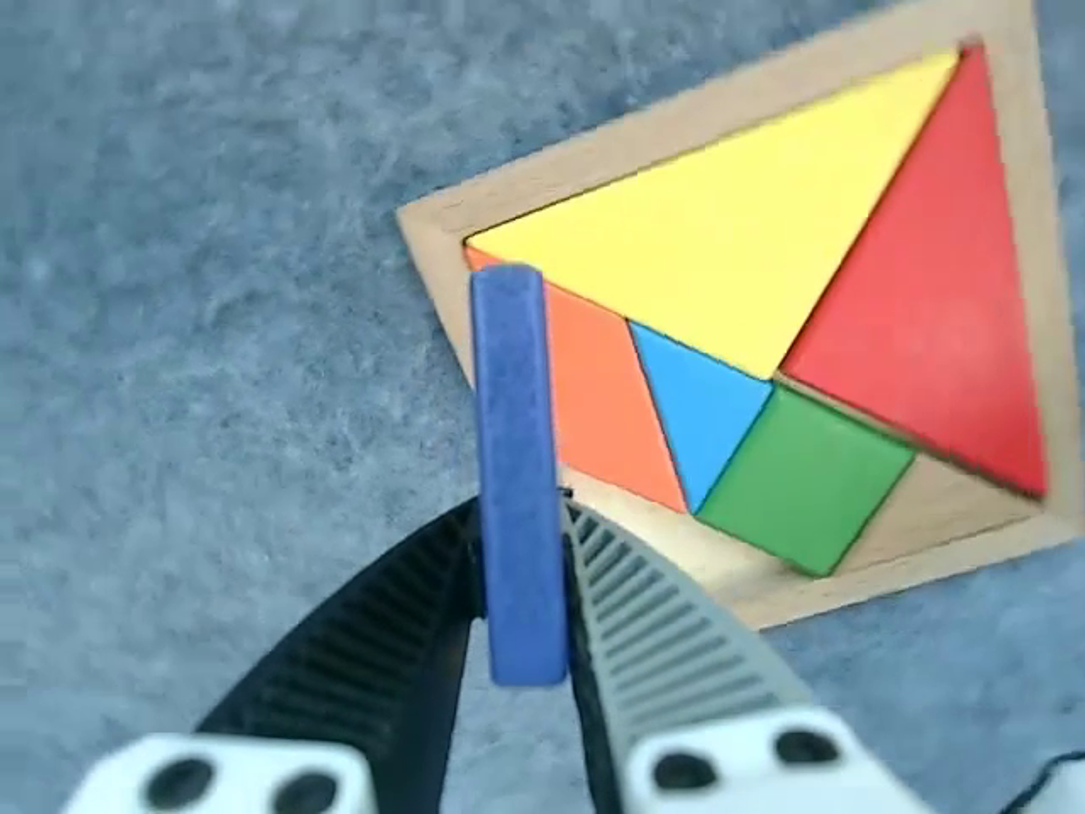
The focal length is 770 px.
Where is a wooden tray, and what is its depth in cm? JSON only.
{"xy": [680, 136], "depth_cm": 14.8}
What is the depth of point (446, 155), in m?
0.152
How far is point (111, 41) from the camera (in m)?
0.146
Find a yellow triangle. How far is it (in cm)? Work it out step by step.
Location: (729, 221)
Opposite edges: (708, 144), (787, 346)
Span in pixels = √((787 - 708)² + (346 - 144)²) = 217 px
Physical span ≈ 4.6 cm
Distance from the camera = focal length · physical span / span in pixels = 770 · 4.6 / 217 = 16.3 cm
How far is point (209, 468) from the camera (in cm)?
17.9
